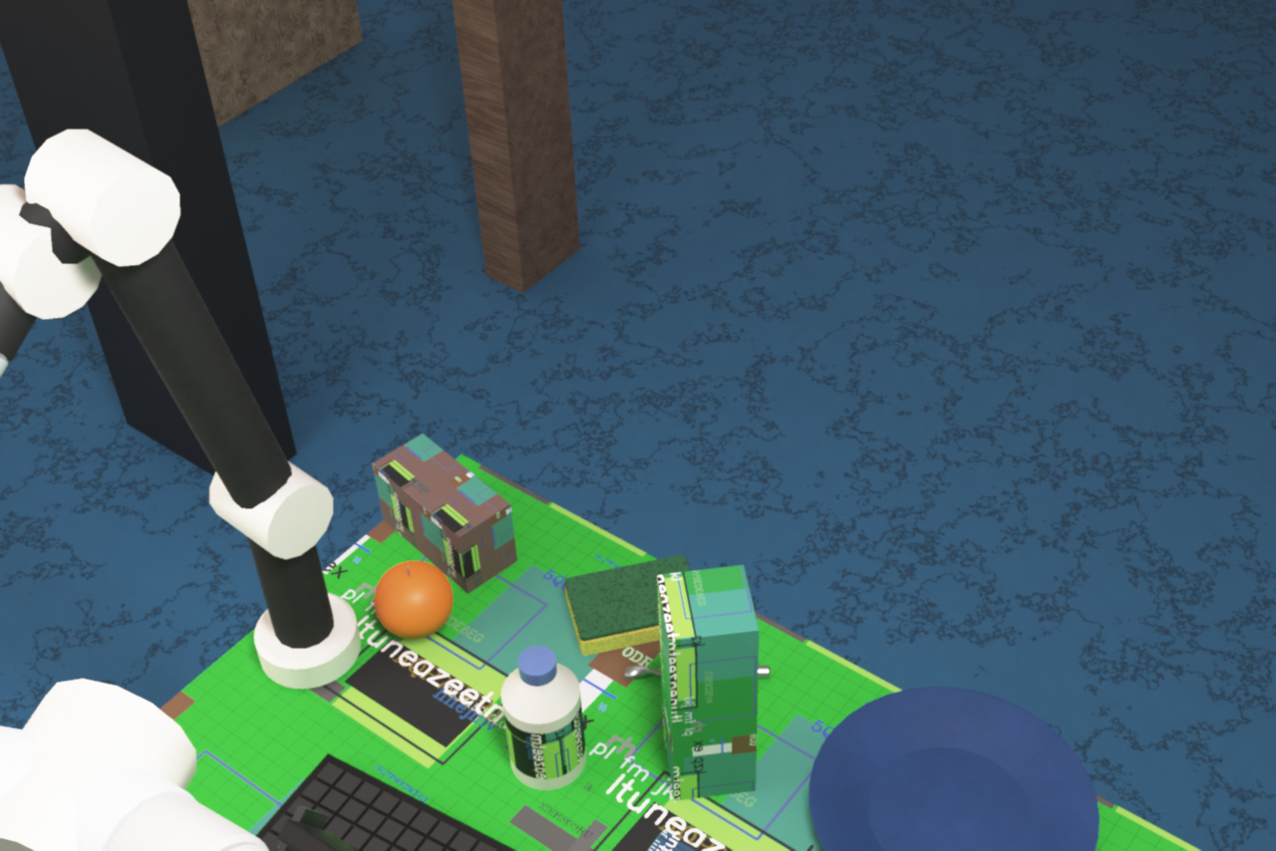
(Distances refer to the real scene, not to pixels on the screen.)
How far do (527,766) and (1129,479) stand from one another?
1560 mm

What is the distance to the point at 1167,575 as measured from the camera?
8.086ft

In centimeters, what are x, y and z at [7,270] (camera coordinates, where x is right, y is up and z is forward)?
(-40.6, 10.0, 106.3)

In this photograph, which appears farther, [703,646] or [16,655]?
[16,655]

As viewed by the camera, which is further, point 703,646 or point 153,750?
point 703,646

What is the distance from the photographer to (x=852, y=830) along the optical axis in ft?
4.261

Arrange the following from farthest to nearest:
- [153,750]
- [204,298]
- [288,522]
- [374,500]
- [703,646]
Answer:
[374,500], [204,298], [288,522], [703,646], [153,750]

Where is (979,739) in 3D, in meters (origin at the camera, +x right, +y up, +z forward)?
(0.281, -0.259, 1.360)

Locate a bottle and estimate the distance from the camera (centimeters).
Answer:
(543, 720), 128.9 centimeters

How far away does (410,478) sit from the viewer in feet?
4.962

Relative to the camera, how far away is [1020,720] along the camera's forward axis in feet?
4.458

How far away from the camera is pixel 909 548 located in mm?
2523

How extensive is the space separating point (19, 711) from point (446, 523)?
3.863ft

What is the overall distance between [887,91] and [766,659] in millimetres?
2277

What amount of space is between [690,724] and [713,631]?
0.345 ft

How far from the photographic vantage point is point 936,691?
1.381 metres

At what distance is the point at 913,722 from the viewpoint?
1.370 metres

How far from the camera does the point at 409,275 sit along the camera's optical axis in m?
3.074
